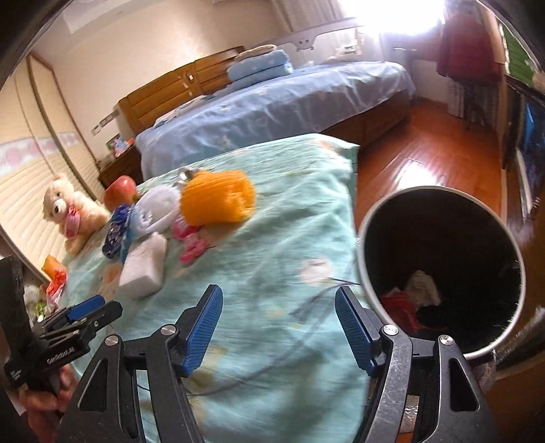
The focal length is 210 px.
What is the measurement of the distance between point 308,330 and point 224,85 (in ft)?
9.47

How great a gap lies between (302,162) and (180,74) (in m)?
2.61

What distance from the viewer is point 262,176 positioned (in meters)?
0.28

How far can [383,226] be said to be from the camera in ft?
0.70

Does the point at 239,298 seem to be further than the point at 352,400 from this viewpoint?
Yes

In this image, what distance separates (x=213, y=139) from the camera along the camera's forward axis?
55.0cm

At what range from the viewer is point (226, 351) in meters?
0.13

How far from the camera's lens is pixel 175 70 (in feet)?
5.56

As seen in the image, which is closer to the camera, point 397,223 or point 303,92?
point 397,223

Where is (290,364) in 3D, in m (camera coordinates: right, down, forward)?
(0.008, 0.080, 0.111)

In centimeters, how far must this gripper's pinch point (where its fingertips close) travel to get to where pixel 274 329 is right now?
2.7

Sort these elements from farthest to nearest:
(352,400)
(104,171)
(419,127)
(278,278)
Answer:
1. (104,171)
2. (419,127)
3. (278,278)
4. (352,400)

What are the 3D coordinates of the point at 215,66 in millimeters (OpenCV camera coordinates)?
(-770, -2109, 1946)

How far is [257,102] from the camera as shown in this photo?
0.60 metres

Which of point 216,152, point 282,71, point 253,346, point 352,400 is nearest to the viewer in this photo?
point 352,400

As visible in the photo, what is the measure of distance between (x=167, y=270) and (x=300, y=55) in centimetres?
242.4

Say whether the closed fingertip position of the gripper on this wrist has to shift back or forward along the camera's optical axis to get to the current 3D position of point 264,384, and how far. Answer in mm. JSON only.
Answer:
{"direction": "back", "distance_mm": 23}

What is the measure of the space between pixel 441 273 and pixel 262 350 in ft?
0.95

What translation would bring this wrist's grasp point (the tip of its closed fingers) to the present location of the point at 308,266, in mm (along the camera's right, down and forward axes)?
(24, -12, 31)

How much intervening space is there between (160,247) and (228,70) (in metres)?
1.82

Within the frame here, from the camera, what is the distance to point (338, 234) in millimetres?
188

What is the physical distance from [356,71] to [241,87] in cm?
104.1

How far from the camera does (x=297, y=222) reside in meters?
0.20

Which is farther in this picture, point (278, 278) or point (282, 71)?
point (282, 71)

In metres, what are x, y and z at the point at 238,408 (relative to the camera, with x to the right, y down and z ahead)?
(-0.024, 0.111, 0.097)

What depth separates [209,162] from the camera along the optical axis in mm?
384

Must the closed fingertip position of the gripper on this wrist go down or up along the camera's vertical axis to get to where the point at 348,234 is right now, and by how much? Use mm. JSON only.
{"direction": "up", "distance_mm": 36}
